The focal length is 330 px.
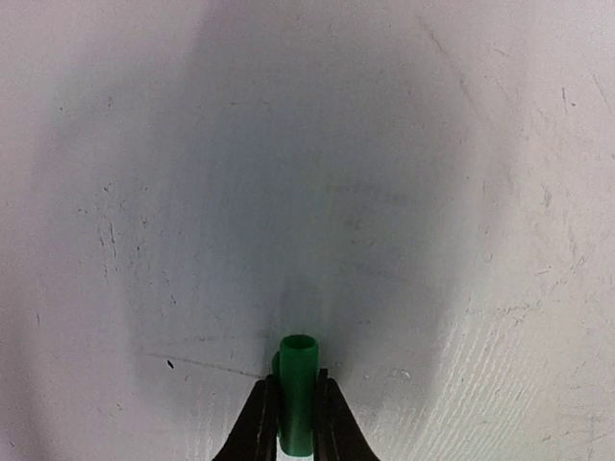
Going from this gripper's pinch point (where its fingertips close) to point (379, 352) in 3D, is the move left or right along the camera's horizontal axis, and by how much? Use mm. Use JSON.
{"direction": "right", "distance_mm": 25}

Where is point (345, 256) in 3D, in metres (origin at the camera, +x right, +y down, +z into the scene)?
(0.013, 0.009, 0.093)

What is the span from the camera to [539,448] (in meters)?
0.097

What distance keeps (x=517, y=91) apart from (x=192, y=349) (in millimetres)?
137

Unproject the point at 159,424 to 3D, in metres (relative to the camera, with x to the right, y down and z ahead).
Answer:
(-0.056, 0.081, 0.106)

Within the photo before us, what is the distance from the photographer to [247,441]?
0.199ft

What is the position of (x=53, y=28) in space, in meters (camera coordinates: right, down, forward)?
(-0.102, -0.081, 0.091)

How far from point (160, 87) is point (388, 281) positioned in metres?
0.093

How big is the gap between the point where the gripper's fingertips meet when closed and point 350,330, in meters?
0.025

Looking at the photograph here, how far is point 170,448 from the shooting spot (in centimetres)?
10.7

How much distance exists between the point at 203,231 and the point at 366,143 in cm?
5.4

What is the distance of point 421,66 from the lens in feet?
0.281

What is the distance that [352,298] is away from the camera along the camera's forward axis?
9.5 cm

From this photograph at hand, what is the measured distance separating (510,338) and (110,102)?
15.9cm

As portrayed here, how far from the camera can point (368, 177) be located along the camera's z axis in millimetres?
90

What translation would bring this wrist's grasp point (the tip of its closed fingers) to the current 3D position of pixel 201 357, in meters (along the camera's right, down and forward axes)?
(-0.033, -0.007, 0.007)

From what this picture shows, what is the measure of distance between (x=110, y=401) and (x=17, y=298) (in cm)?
6.2

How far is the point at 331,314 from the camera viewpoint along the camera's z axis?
0.096 metres

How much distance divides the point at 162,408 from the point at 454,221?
12.3cm

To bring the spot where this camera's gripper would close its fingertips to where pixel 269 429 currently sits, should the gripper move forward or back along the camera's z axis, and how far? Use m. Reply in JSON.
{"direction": "back", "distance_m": 0.026}

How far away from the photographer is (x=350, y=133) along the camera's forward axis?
89mm

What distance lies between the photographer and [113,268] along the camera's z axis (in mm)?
99
